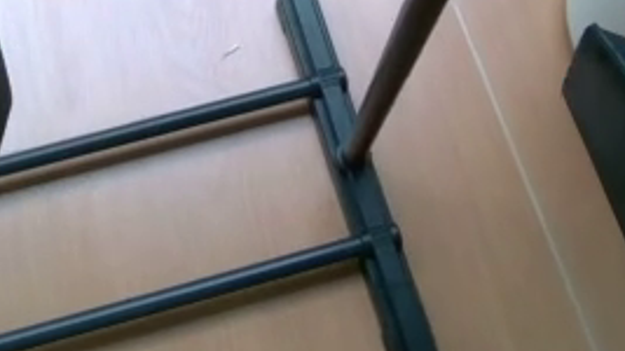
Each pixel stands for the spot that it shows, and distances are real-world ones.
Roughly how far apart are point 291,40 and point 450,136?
0.132 m

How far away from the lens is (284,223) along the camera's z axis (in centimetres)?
51.8

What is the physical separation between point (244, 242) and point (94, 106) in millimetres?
142

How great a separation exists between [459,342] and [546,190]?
0.124 meters

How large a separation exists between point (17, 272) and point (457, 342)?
28.5 cm

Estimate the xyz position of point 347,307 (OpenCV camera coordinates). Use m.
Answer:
(0.020, 0.083, 0.505)

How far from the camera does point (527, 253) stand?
53.3 cm

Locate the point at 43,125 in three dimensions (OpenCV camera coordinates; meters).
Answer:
(-0.189, -0.035, 0.521)

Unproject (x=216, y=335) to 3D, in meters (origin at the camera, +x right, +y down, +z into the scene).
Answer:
(-0.062, 0.100, 0.491)

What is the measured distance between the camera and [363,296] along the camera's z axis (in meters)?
0.508

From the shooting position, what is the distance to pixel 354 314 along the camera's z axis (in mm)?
504

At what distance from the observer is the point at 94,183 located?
0.509m

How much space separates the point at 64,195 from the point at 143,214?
55 millimetres

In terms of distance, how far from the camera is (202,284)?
1.605 feet

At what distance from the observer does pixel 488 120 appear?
0.561 m

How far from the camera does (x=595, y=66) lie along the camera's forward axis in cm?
19.8

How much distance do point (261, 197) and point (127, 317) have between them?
11.6 centimetres

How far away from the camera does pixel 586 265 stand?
536 mm
